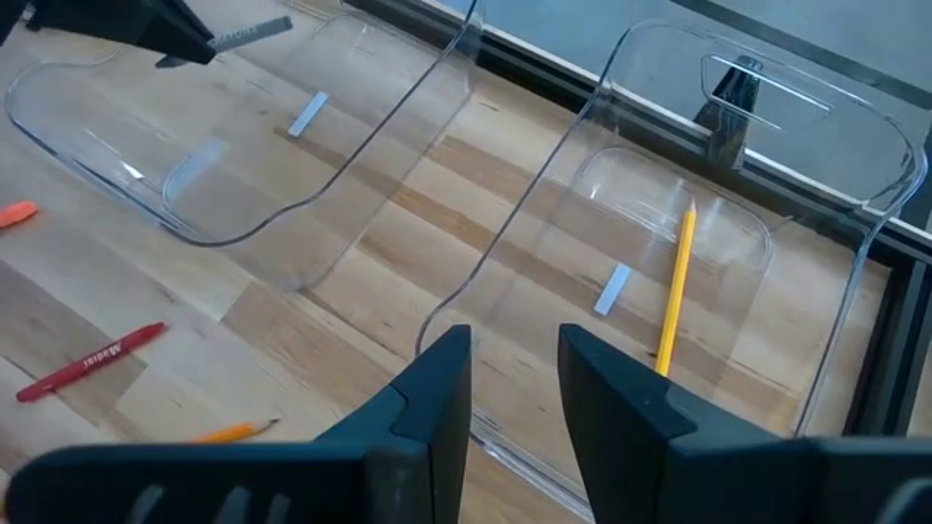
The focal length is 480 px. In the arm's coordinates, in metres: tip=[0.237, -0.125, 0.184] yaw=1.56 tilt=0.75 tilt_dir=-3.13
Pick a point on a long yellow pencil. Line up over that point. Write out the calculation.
Long yellow pencil: pixel (674, 303)
Spot straight below the gripper: (500, 415)
Error right in the picture ≈ 0.119 m
Error up in the picture ≈ 0.073 m
Picture right, in the arm's axes = (cos(yaw), sin(yaw)) = (cos(1.56), sin(1.56)) = (0.011, 1.000)
Picture up, in the arm's axes = (-sin(yaw), cos(yaw)) = (-1.000, 0.011)
Move = error right × picture right + error up × picture up = 0.119 × (0.011, 1.000) + 0.073 × (-1.000, 0.011) = (-0.072, 0.120) m
Target = tip + move = (0.237, -0.125) + (-0.072, 0.120) = (0.165, -0.005) m
Length of the move = √((-0.072)² + 0.120²) = 0.140 m
Already lined up (within 0.02 m)? 0.140 ≥ 0.02, so no
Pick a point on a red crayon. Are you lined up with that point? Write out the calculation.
Red crayon: pixel (121, 348)
Spot straight below the gripper: (500, 415)
Error right in the picture ≈ -0.243 m
Error up in the picture ≈ 0.039 m
Picture right, in the arm's axes = (cos(yaw), sin(yaw)) = (cos(1.56), sin(1.56)) = (0.011, 1.000)
Picture up, in the arm's axes = (-sin(yaw), cos(yaw)) = (-1.000, 0.011)
Move = error right × picture right + error up × picture up = -0.243 × (0.011, 1.000) + 0.039 × (-1.000, 0.011) = (-0.042, -0.243) m
Target = tip + move = (0.237, -0.125) + (-0.042, -0.243) = (0.195, -0.368) m
Length of the move = √((-0.042)² + (-0.243)²) = 0.247 m
Lined up (within 0.02 m)? 0.247 ≥ 0.02, so no
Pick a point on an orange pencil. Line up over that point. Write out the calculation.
Orange pencil: pixel (243, 430)
Spot straight below the gripper: (500, 415)
Error right in the picture ≈ -0.157 m
Error up in the picture ≈ -0.010 m
Picture right, in the arm's axes = (cos(yaw), sin(yaw)) = (cos(1.56), sin(1.56)) = (0.011, 1.000)
Picture up, in the arm's axes = (-sin(yaw), cos(yaw)) = (-1.000, 0.011)
Move = error right × picture right + error up × picture up = -0.157 × (0.011, 1.000) + (-0.010) × (-1.000, 0.011) = (0.008, -0.157) m
Target = tip + move = (0.237, -0.125) + (0.008, -0.157) = (0.245, -0.282) m
Length of the move = √(0.008² + (-0.157)²) = 0.157 m
Already lined up (within 0.02 m)? 0.157 ≥ 0.02, so no
